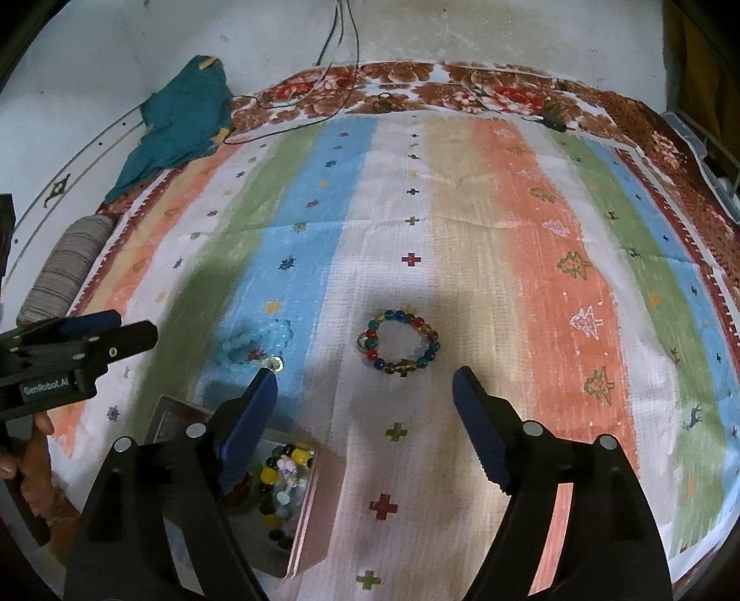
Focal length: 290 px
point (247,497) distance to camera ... 177 mm
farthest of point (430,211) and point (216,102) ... Point (216,102)
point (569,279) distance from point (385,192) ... 260 mm
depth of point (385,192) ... 371 mm
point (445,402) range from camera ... 208 mm
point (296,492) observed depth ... 179 mm
